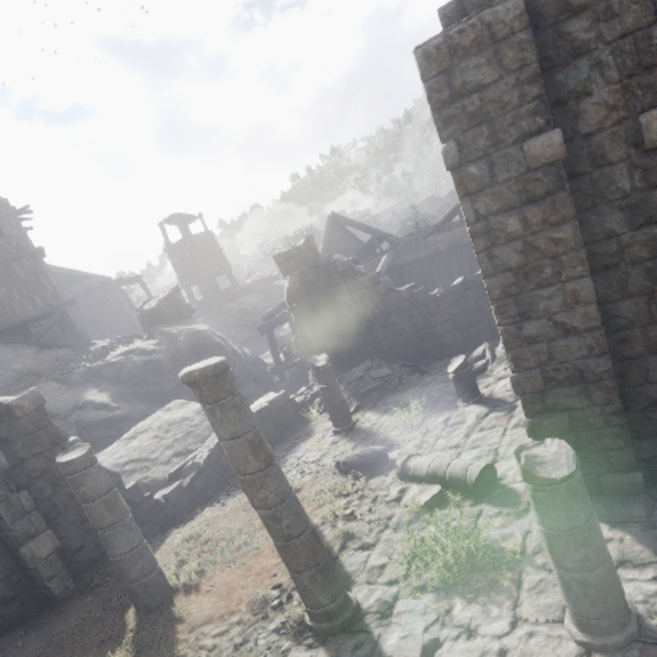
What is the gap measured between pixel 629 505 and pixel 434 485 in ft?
10.9

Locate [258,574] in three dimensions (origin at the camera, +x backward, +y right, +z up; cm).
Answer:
(-848, -117, -421)

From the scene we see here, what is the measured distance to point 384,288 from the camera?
18418mm

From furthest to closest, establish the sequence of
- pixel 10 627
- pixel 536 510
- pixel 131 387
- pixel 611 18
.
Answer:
pixel 131 387, pixel 10 627, pixel 611 18, pixel 536 510

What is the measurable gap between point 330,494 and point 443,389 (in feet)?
18.0

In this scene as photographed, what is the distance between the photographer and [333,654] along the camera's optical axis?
6188 millimetres

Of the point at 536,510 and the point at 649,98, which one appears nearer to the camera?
the point at 536,510

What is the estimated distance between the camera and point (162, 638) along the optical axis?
7494 millimetres

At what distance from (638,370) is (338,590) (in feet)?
16.5

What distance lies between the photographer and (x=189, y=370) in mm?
6038

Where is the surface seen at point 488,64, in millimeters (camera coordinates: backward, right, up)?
(-6028, 1865, 3004)

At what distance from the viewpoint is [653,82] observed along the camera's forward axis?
5688 millimetres

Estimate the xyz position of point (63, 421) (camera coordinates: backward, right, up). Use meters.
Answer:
(-19.08, -9.53, -3.45)

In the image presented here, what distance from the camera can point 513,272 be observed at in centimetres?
663

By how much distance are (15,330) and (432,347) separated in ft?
72.9

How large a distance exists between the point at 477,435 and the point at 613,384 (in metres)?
4.43

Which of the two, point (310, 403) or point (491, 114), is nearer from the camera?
point (491, 114)

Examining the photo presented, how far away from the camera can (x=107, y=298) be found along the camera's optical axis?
42803 millimetres

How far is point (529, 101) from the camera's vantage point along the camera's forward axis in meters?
5.95

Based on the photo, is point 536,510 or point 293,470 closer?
point 536,510

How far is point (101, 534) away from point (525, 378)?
7000 millimetres

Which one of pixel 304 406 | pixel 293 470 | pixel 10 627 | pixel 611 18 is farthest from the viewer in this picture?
pixel 304 406

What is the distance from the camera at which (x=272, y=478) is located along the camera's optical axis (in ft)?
20.7
